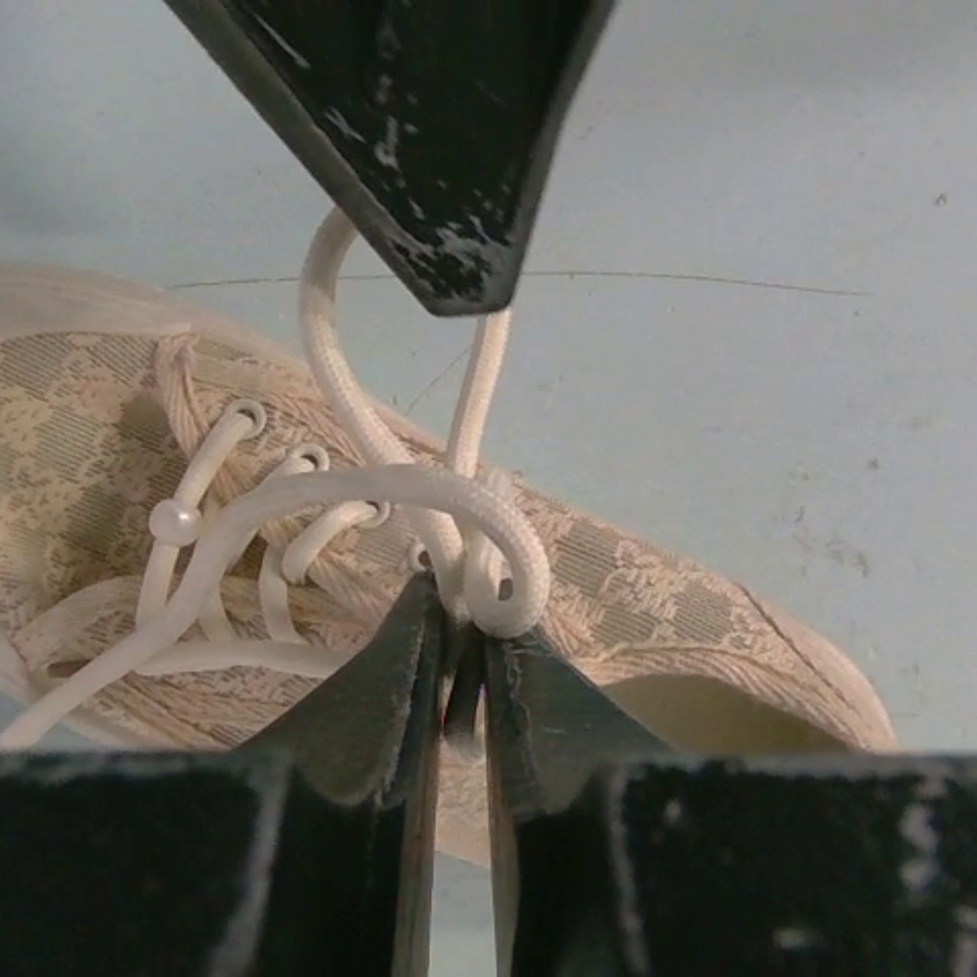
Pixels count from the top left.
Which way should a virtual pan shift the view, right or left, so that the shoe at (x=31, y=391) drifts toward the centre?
left
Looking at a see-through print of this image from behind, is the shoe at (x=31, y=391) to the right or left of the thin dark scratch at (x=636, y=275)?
right
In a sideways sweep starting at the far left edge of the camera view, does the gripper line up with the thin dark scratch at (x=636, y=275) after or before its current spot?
after
